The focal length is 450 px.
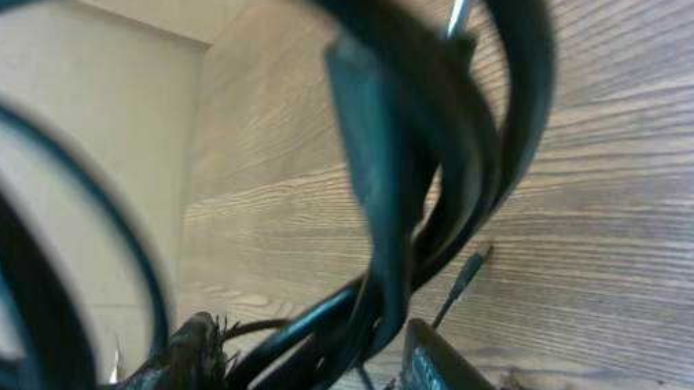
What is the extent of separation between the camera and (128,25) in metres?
0.965

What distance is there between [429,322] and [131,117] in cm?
85.3

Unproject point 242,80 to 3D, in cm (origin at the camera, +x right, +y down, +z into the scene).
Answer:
(-19.6, -21.5, 81.6)

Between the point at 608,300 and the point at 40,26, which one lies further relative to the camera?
the point at 40,26

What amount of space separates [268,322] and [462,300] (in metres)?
0.336

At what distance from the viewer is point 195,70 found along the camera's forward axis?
41.54 inches

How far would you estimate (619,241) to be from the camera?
26.9cm

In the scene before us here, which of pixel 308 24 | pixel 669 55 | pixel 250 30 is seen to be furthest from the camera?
pixel 250 30

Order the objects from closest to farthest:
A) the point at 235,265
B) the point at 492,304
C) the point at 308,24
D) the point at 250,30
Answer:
the point at 492,304 → the point at 308,24 → the point at 235,265 → the point at 250,30

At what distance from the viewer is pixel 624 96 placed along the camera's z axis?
10.81 inches

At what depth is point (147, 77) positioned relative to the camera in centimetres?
98.8

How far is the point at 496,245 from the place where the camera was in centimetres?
33.5

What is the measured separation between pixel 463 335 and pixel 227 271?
50.3cm

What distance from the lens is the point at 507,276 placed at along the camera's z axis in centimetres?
32.5

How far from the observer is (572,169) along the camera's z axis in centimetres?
29.6

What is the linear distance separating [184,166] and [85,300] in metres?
0.351

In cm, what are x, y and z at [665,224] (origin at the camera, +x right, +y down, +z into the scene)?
(17.2, 1.6, 25.2)

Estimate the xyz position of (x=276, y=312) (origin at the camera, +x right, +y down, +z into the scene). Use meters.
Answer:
(-0.094, 0.155, 0.595)

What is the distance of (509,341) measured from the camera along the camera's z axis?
0.319 meters

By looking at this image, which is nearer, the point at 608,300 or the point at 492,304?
the point at 608,300

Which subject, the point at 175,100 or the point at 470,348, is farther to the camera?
the point at 175,100

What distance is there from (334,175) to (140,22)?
2.415 ft

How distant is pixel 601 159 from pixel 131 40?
99.6 cm
